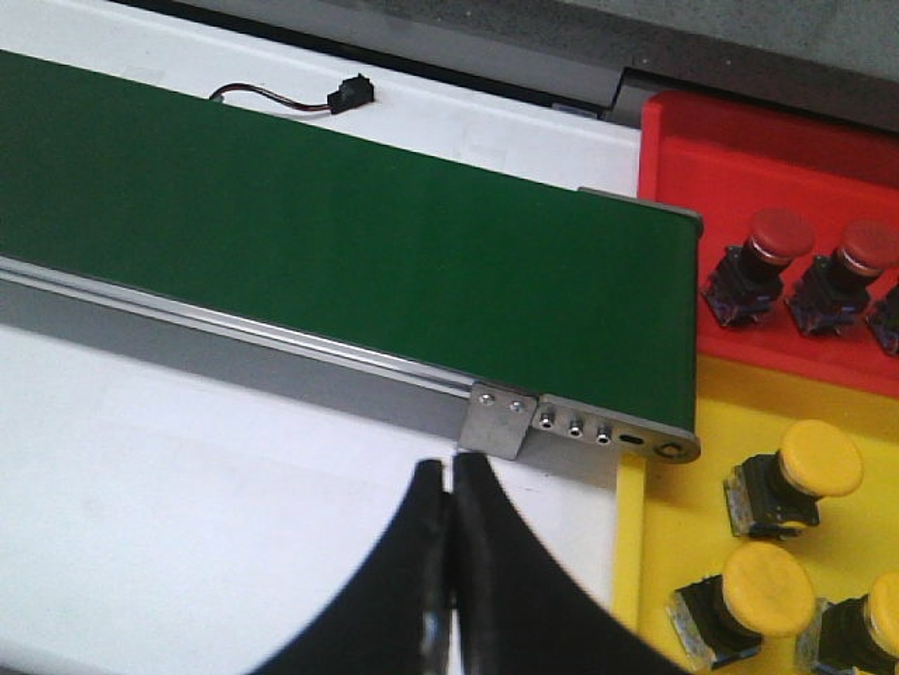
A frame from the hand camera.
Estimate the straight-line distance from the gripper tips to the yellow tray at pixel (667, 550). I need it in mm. 293 mm
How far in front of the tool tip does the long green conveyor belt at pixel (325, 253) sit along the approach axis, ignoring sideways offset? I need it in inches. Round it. 11 in
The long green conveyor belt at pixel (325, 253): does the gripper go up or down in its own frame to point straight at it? Down
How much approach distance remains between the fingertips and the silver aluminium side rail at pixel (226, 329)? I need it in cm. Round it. 24 cm
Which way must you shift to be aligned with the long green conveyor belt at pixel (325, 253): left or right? Left
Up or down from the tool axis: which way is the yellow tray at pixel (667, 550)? Down
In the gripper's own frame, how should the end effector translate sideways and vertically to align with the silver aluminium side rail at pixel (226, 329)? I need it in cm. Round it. Left: 11 cm; down: 6 cm
